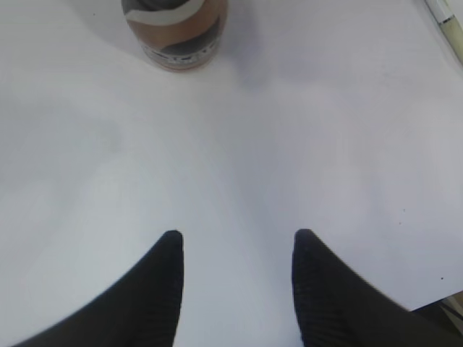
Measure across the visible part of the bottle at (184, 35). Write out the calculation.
Physical span ≈ 4.9 cm
Endpoints: (135, 35), (221, 35)
Apparent span = 221 - 135 = 86 px
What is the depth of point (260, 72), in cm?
28.1
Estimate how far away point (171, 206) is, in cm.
28.2
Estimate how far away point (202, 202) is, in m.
0.284
